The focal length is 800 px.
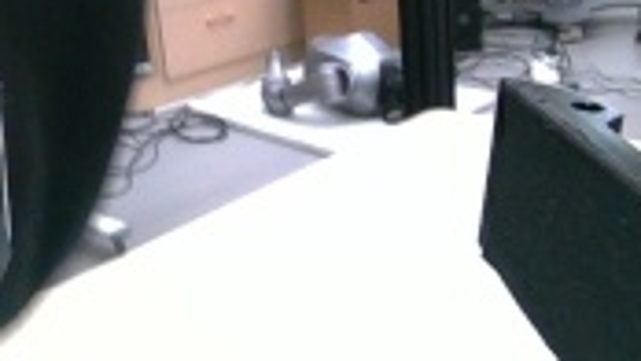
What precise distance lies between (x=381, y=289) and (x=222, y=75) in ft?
9.363

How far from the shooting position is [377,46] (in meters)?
2.740

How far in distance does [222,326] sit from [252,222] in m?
0.171

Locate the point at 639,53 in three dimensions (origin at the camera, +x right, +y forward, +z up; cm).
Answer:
(122.7, 338.2, 51.3)

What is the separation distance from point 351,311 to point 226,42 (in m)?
2.879

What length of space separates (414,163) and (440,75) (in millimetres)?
896

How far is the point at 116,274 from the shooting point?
0.650m

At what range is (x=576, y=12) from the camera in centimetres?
378.4

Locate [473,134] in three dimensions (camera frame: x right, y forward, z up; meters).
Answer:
(0.157, 0.896, 0.052)

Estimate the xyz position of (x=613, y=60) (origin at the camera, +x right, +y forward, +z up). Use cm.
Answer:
(110.9, 331.5, 47.5)

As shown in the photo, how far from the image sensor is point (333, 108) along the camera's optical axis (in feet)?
9.412

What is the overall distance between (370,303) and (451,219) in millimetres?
149

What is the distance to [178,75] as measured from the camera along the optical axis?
10.584 ft

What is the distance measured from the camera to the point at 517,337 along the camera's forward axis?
547 millimetres

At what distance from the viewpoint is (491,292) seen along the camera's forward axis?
0.597 meters

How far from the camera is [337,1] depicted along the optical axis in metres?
3.245

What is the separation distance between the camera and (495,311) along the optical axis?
0.574 m
